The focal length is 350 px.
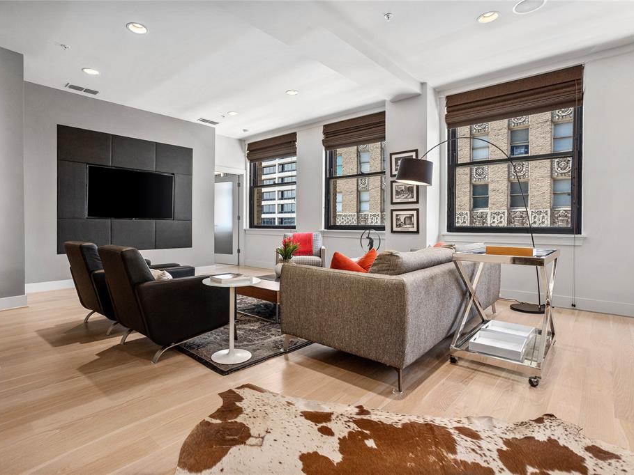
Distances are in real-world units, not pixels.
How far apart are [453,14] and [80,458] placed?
3.97 metres

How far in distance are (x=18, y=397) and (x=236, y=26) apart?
3.28 m

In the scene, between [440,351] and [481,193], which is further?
[481,193]

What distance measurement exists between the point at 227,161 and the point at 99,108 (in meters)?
2.66

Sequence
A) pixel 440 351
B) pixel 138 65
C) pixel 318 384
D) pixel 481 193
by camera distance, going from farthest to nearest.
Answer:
1. pixel 481 193
2. pixel 138 65
3. pixel 440 351
4. pixel 318 384

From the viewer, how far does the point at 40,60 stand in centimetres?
392

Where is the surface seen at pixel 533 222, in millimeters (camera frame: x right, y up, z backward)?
(2675, 185, -4485)

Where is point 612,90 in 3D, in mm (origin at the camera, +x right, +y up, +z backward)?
(3085, 1534, -3807)

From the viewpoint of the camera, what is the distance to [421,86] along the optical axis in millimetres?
4706

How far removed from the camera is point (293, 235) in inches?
221

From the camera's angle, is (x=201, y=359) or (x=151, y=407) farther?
(x=201, y=359)

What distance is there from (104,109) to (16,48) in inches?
60.9

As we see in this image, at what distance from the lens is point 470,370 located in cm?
237

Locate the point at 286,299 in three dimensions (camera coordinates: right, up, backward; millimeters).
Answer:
(-222, -442, -2531)

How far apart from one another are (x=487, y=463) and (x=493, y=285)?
236cm

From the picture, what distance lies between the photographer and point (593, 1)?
2994 mm

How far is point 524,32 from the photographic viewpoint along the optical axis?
3.48m

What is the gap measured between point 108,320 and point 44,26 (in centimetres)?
286

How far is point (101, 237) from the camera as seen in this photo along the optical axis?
5198mm

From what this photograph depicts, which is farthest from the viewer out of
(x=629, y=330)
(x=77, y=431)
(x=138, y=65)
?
(x=138, y=65)

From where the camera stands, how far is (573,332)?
10.5ft

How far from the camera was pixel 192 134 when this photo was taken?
21.0 feet

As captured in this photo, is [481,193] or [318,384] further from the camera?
[481,193]
